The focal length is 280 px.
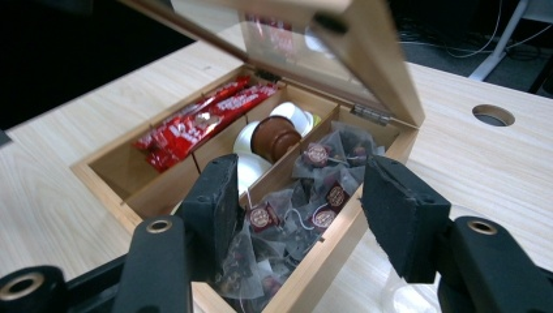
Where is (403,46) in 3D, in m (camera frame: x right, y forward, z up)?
(0.871, 1.923, 0.749)

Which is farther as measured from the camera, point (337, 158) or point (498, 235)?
point (337, 158)

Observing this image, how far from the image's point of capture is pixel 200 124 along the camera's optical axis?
27.6 centimetres

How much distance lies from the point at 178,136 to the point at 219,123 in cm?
4.1

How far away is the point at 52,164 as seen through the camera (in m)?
0.366

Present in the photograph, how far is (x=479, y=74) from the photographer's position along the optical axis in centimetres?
156.5

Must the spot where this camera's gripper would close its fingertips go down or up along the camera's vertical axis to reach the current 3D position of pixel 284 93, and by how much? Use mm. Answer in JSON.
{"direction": "up", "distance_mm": 80}

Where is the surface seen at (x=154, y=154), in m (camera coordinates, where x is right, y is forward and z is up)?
(-0.120, 0.279, 0.002)

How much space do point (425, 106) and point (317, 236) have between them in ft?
0.977

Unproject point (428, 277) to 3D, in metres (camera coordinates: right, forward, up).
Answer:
(0.040, 0.073, -0.032)

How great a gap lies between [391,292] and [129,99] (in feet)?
1.500

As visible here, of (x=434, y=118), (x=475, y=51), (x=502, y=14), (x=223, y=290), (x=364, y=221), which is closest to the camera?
(x=223, y=290)

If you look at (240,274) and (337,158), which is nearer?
(240,274)

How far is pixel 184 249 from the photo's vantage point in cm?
6.0

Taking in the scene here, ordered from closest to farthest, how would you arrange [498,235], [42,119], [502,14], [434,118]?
[498,235]
[434,118]
[42,119]
[502,14]

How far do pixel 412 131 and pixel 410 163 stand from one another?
0.087 meters

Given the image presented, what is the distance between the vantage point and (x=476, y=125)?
1.225 feet

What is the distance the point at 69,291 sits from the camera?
0.057 metres

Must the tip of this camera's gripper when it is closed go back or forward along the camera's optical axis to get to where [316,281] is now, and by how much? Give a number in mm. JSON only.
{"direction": "forward", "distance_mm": 74}

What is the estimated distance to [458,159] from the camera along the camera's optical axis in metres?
0.334

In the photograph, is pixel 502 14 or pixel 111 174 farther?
pixel 502 14

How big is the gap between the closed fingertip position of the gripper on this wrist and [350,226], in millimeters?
104

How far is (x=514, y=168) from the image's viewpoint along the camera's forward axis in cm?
31.9

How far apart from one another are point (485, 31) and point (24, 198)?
2.340 metres

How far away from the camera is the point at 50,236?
0.291 meters

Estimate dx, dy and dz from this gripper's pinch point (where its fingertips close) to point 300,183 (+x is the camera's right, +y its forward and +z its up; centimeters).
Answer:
(1.4, 15.0, -1.9)

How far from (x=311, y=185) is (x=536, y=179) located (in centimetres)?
25.9
